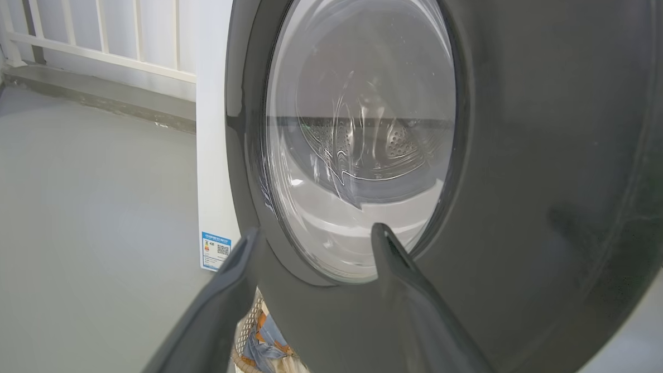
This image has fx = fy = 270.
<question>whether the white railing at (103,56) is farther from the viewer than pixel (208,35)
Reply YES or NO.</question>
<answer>YES</answer>
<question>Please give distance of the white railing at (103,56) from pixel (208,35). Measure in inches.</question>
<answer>Approx. 48.6in</answer>
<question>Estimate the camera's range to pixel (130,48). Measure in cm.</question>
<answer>Approx. 118.1cm</answer>
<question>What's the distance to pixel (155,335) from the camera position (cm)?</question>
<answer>Approx. 48.0cm</answer>
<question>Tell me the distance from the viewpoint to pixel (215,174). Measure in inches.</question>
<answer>Approx. 19.1in</answer>
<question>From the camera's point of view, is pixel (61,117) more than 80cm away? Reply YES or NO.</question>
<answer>YES</answer>
